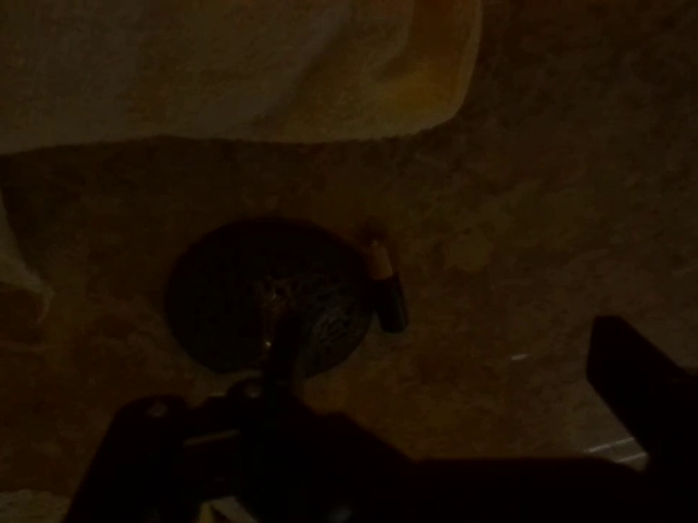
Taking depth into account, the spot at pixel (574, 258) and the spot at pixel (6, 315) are 26 centimetres apart.
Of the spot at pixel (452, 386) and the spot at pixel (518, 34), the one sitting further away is the spot at pixel (452, 386).
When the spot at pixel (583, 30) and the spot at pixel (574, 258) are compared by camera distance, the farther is the spot at pixel (574, 258).
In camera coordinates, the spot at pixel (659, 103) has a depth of 21 centimetres.
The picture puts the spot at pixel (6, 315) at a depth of 23 centimetres.
